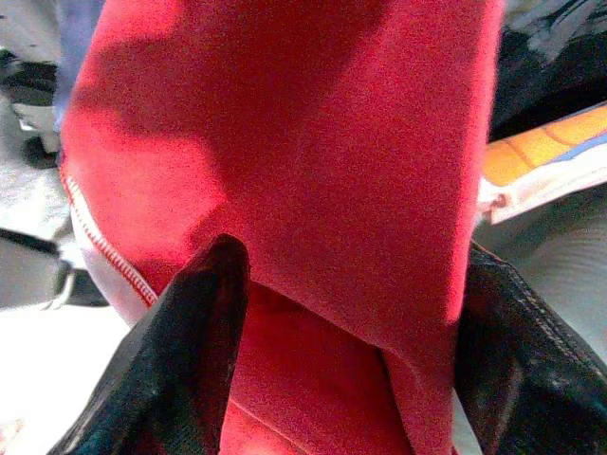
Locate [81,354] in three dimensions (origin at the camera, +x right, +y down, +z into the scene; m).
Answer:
(-0.384, 0.227, 0.658)

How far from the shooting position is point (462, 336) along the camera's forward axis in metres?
0.068

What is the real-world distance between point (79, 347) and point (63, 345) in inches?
1.03

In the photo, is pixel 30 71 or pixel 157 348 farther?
pixel 30 71

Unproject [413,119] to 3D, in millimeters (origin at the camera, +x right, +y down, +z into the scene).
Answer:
(19, -18, 65)

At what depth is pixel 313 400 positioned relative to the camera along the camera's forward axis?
0.331 feet

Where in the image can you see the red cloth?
(313, 141)

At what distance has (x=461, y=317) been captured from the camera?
0.223 feet

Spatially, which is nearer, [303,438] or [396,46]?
[396,46]

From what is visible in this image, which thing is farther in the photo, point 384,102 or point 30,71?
point 30,71

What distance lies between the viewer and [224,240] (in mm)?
85

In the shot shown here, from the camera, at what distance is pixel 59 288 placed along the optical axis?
46.1 cm

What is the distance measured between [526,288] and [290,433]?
70 mm

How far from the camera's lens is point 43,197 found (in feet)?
2.328

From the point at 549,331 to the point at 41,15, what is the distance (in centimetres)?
51.5

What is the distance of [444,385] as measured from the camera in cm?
7.3

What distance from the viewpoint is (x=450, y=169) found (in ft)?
0.201

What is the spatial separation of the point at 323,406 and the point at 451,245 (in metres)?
0.060
